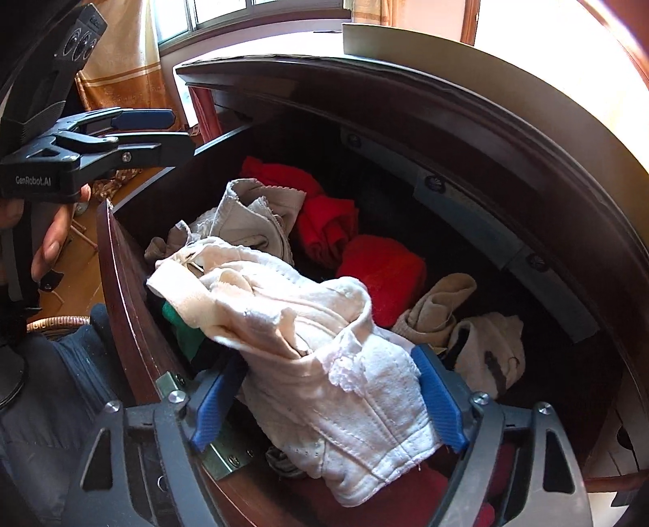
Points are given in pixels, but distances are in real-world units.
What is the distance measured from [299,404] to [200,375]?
0.136 feet

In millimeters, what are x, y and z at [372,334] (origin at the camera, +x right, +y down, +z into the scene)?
(19, 24, 106)

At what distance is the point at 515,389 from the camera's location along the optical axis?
14.4 centimetres

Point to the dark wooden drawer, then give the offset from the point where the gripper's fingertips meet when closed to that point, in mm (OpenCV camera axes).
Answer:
[122,280], offset (-124, -36, -17)

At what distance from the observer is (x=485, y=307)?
0.618ft

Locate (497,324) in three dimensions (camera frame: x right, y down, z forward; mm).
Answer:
(112, 29, 136)

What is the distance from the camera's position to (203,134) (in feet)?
1.449

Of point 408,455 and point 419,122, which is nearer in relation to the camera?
point 408,455

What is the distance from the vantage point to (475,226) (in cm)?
20.9

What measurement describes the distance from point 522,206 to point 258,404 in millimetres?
159

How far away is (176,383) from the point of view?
0.087 m

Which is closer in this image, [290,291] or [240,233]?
[290,291]

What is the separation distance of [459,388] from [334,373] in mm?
49

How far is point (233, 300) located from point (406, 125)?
0.418 feet

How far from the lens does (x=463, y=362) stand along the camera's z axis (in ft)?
0.402

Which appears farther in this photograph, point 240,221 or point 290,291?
point 240,221

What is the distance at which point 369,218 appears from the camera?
0.783ft

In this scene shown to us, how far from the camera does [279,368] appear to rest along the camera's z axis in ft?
0.302
